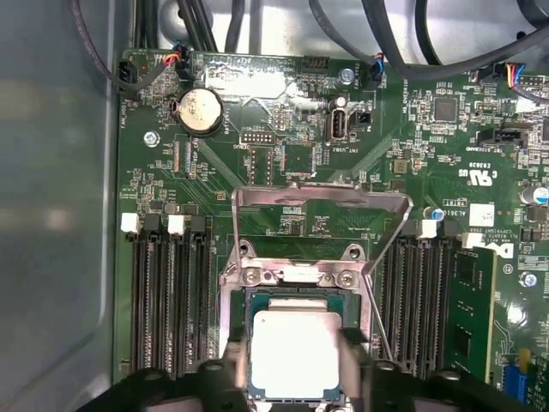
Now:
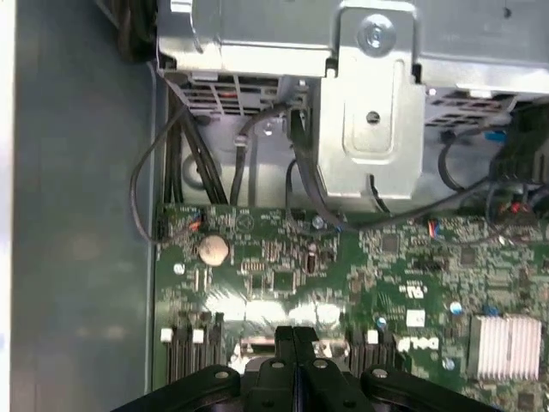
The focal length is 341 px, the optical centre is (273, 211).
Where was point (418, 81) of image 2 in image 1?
out of view
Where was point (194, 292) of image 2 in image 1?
[172, 173]
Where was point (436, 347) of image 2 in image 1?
[510, 256]
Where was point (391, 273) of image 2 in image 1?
[447, 151]
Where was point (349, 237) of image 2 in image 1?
[389, 98]
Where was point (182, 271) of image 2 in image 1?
[155, 142]
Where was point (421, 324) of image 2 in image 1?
[490, 224]
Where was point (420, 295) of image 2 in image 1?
[488, 183]
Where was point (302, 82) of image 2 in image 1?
out of view
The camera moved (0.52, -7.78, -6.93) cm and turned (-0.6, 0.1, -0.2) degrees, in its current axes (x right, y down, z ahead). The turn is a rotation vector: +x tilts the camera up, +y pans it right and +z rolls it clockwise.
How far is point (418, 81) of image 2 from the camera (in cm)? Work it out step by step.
Match in image 1: out of view, so can't triangulate
Depth ≈ 16.0 cm
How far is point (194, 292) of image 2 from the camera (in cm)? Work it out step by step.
Match in image 1: (172, 173)
Lens distortion: small
Without the rotation = (172, 173) rotated by (0.6, -0.1, 0.2) degrees = (171, 169)
Disparity in y = 169 − 292 = -123 px
Pixels from centre = 169 − 211 = -42 px
Depth = (focal length × move down − pixels from centre × move ahead) / disparity = (341 × (-7.78) − (-42) × (-6.93)) / (-123) = (-2652.98 − 291.06) / (-123) = -2944.04 / (-123) = 23.9 cm
